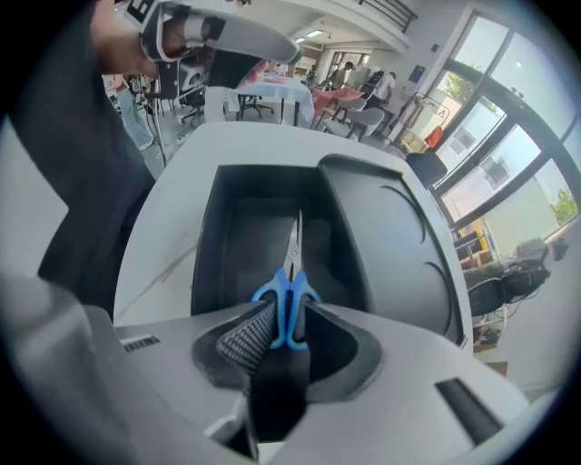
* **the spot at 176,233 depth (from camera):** 14.6 cm
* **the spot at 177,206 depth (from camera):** 16.2 cm
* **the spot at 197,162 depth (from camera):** 20.4 cm
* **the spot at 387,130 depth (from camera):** 246.2 cm
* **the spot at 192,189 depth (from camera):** 17.8 cm
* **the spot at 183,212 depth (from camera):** 16.0 cm
